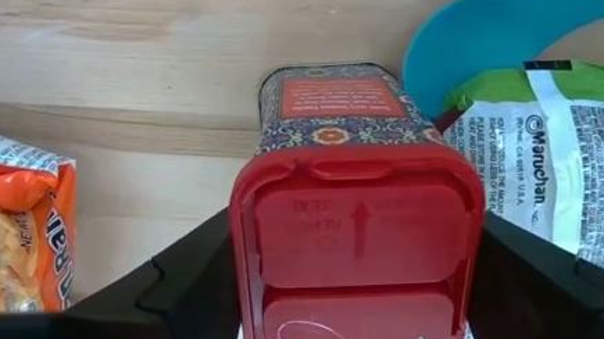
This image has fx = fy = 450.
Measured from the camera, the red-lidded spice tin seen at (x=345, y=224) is 79 millimeters away.
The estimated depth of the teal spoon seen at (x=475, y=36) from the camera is 137 millimeters.
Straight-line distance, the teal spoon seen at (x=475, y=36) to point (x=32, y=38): 143 millimeters.
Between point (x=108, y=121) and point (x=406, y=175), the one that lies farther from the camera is point (x=108, y=121).
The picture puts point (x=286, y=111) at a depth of 102 millimeters.
